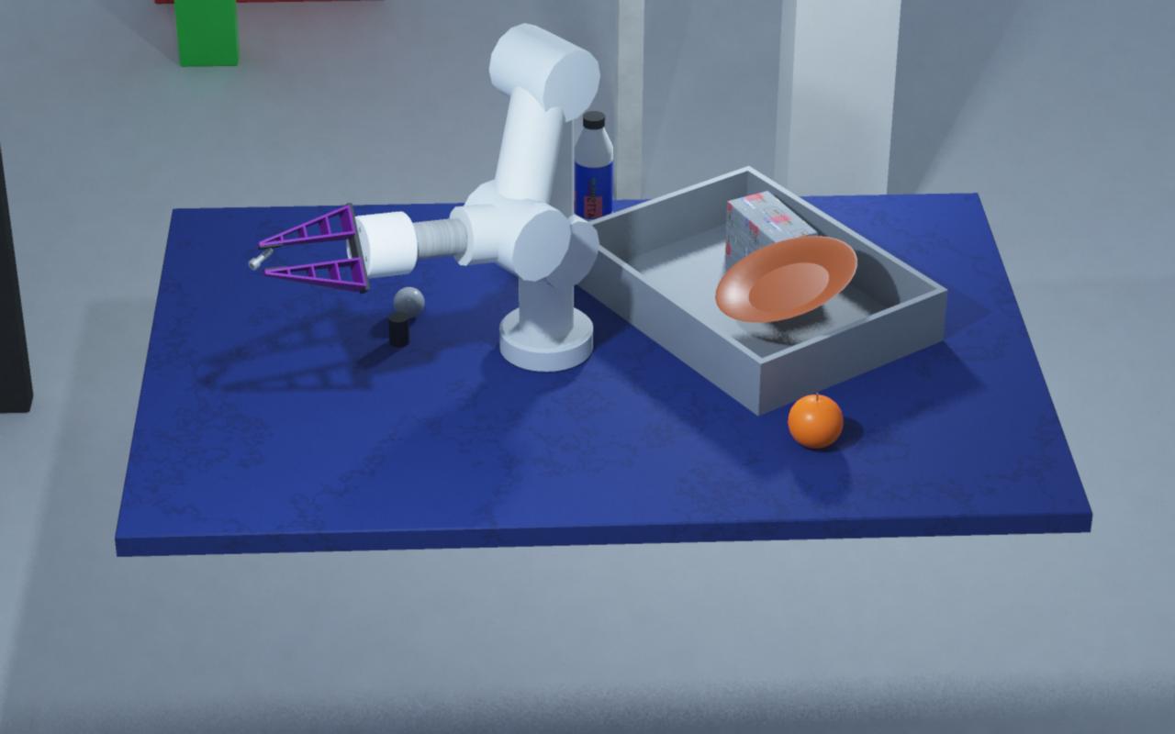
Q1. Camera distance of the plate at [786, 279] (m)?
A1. 3.30 meters

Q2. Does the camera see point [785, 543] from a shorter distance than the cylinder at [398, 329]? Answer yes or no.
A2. no

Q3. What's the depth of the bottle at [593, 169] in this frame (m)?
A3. 3.50 meters

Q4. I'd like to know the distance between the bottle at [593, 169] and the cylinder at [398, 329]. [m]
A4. 0.40 meters

